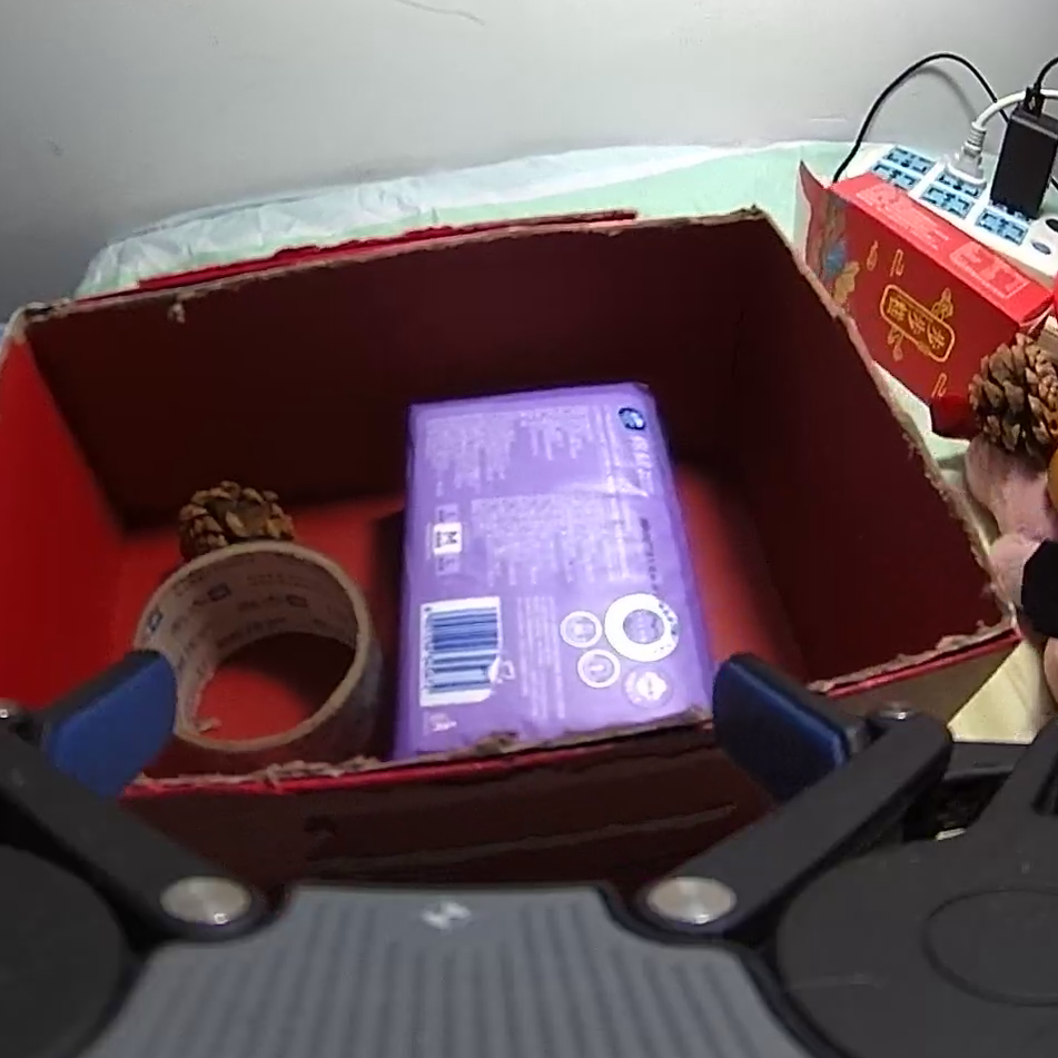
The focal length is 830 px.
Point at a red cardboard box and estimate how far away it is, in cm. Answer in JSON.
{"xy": [838, 560], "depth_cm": 25.9}
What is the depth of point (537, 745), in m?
0.159
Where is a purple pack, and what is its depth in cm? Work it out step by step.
Location: (547, 574)
Endpoints: (403, 582), (686, 548)
Size in pixels = √((686 − 403)² + (582 − 548)²) = 285 px
Physical size ≈ 9.2 cm
Distance from the camera = focal length × physical size ÷ size in pixels = 830 × 9.2 ÷ 285 = 26.8 cm
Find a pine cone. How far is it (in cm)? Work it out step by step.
Location: (226, 514)
Endpoints: (179, 525), (280, 506)
Size in pixels = √((280 − 179)² + (525 − 506)²) = 103 px
Physical size ≈ 4.1 cm
Distance from the camera = focal length × physical size ÷ size in pixels = 830 × 4.1 ÷ 103 = 33.0 cm
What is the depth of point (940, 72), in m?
0.498
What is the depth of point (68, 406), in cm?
30.6
